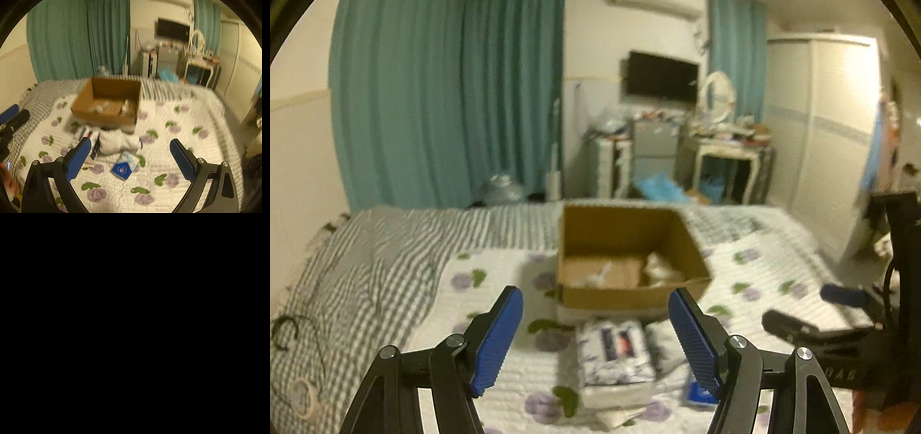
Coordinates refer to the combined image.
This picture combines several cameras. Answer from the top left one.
From the lens, the soft white cloth at <119, 141> is about twenty-eight centimetres away.
The estimated distance from the soft white cloth at <119, 141> to the small blue packet at <124, 166> is seven centimetres.
Measured from the camera, the small blue packet at <124, 166> is twenty-five centimetres away.
Looking through the camera, the spot at pixel <58, 128> is about thirty-five centimetres away.
Measured in 3D, the distance from the spot at pixel <127, 51> to the spot at pixel <137, 49> is twenty-one centimetres.
Along the camera's viewing axis, the spot at pixel <127, 51> is one hundred ninety-three centimetres out.
The depth of the spot at pixel <134, 102> is forty-two centimetres.
